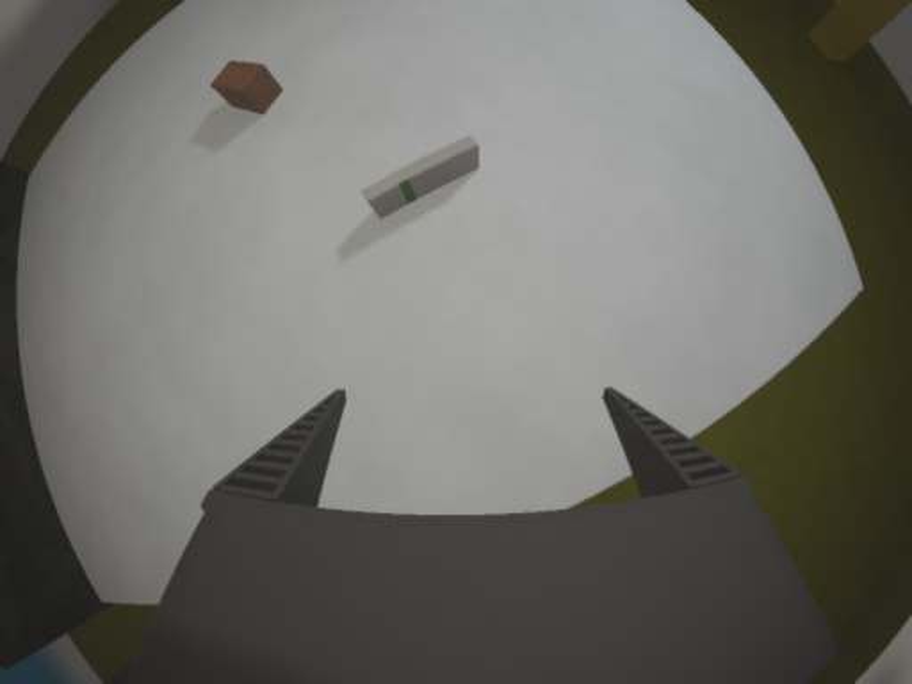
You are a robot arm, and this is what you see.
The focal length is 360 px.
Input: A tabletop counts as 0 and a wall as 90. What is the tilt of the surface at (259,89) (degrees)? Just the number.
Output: 90
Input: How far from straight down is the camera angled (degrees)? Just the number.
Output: 4
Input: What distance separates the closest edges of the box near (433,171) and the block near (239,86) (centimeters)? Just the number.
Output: 13.6
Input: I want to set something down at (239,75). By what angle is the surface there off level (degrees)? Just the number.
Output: 1
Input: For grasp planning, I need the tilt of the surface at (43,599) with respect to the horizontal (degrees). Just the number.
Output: 90
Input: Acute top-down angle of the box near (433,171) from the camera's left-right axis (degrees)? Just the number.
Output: 29
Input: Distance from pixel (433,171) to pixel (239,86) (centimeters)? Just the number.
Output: 16.5
